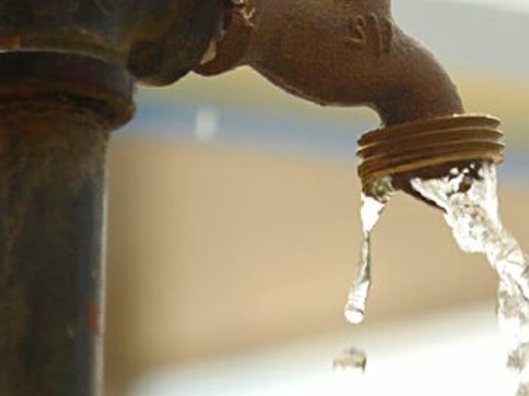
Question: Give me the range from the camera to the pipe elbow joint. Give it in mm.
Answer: around 418 mm

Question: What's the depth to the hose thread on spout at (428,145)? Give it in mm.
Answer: around 471 mm

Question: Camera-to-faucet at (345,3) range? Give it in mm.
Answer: around 474 mm

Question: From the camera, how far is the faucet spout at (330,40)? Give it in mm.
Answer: around 470 mm

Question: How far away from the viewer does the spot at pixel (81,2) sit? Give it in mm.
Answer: around 416 mm

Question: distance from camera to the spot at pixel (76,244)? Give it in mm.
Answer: around 406 mm

